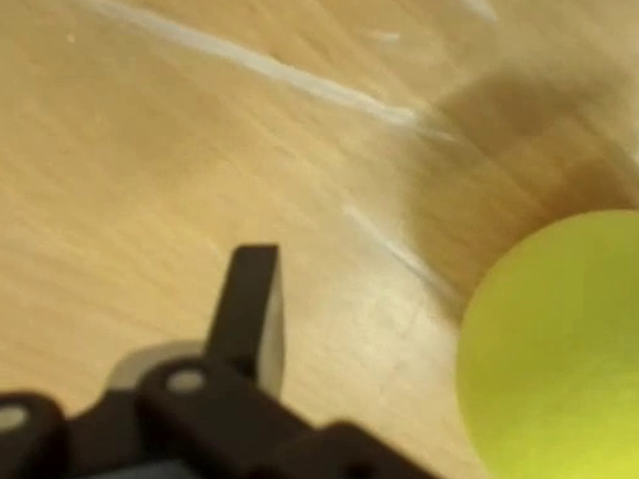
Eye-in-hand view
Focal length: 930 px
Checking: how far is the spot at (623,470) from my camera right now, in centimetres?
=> 14.3 centimetres
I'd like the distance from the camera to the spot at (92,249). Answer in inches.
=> 7.3 inches
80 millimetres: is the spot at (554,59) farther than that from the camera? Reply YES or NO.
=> YES
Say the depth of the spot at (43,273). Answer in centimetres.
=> 18.7 centimetres
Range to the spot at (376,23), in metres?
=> 0.167 metres
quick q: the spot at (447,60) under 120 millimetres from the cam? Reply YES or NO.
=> NO
